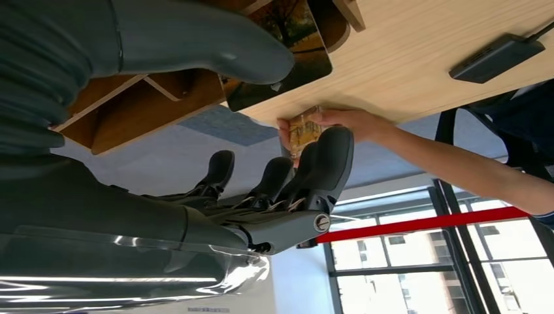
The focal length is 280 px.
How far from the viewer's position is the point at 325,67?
10.1 centimetres

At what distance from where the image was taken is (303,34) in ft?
0.34

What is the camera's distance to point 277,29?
10.6cm

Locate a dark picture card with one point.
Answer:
[308,64]

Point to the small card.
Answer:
(305, 129)

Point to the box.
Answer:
[149, 98]

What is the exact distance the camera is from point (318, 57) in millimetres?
101
